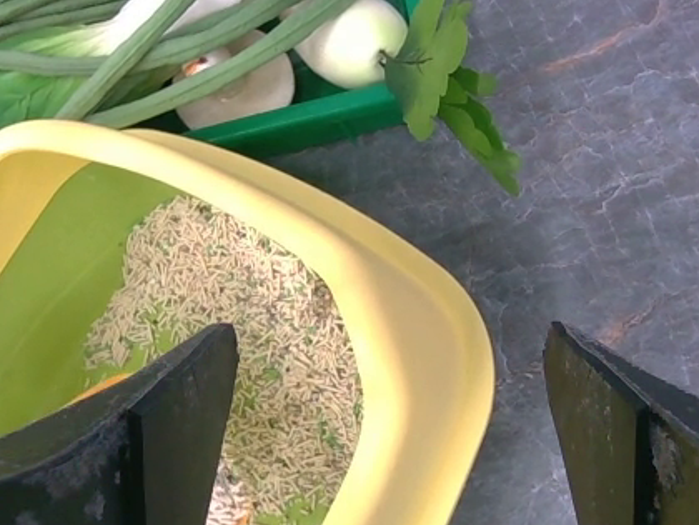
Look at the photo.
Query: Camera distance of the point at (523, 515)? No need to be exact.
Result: Roughly 34 cm from the viewpoint.
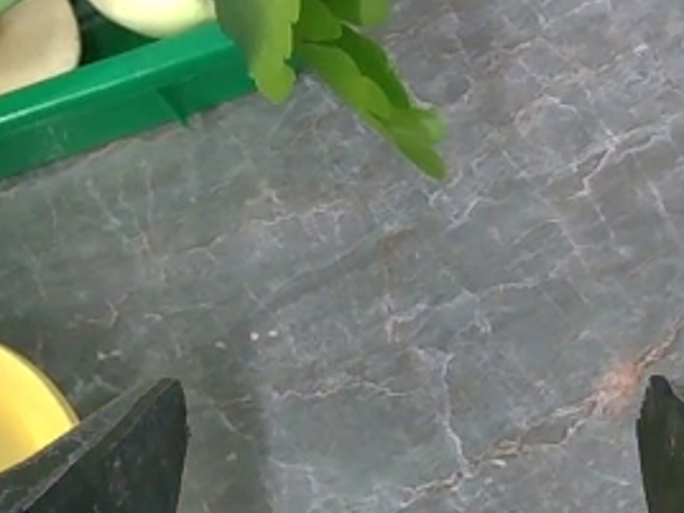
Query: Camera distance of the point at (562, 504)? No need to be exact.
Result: Roughly 34 cm from the viewpoint.
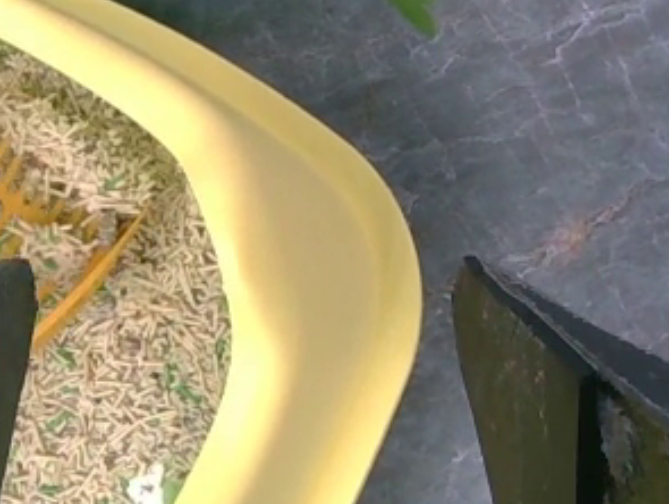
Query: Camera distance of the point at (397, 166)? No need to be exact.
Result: Roughly 36 cm from the viewpoint.
